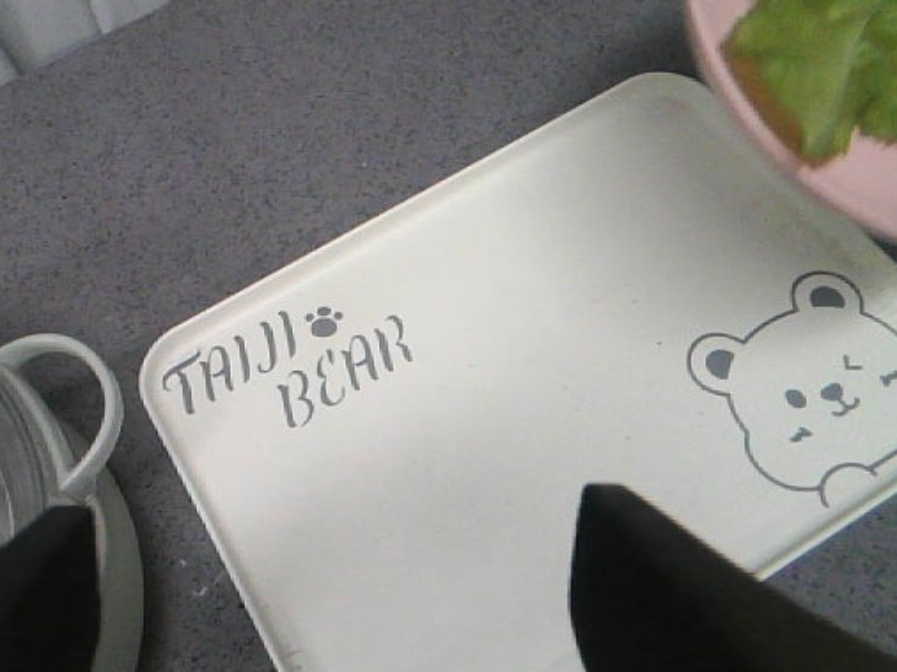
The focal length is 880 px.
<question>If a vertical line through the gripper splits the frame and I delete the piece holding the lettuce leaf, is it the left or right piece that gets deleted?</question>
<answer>Right.</answer>
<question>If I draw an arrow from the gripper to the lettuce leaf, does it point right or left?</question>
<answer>Right.</answer>
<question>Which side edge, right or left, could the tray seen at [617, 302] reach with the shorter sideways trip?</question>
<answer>Right.</answer>
